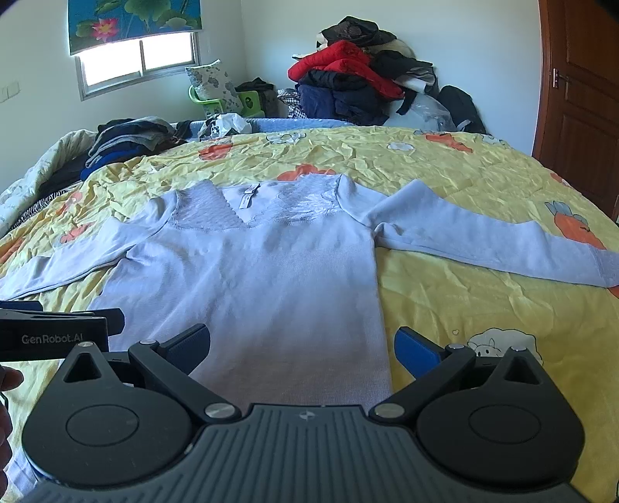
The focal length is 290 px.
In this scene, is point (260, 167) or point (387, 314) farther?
point (260, 167)

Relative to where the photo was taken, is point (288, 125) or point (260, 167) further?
point (288, 125)

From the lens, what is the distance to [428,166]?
48.9 centimetres

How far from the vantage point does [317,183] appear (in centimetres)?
42.9

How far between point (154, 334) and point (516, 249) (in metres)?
0.393

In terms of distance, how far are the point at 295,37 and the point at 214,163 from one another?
2270 millimetres

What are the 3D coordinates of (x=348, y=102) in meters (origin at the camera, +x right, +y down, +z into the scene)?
(0.239, -0.853, 1.403)

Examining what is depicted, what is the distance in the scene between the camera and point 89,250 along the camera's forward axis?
0.342 meters

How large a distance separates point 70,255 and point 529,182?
82.2 cm

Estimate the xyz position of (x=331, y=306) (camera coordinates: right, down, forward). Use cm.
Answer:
(2.2, 3.9, 23.4)

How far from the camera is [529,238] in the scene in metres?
0.278

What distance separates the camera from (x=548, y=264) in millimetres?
245

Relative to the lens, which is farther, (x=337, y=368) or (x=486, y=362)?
(x=337, y=368)

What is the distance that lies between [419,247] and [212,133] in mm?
827

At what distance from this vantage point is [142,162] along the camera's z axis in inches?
26.73

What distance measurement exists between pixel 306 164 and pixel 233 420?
1.603 ft

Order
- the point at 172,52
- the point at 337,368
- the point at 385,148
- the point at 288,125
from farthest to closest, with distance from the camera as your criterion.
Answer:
the point at 172,52 → the point at 288,125 → the point at 385,148 → the point at 337,368

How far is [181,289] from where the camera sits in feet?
0.876

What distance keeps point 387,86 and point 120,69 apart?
196.5cm

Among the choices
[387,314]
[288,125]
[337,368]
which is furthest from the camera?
[288,125]

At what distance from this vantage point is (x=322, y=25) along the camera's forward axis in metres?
1.812

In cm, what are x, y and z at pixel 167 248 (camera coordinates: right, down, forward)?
(-16.1, -1.2, 31.2)

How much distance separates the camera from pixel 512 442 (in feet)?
0.124
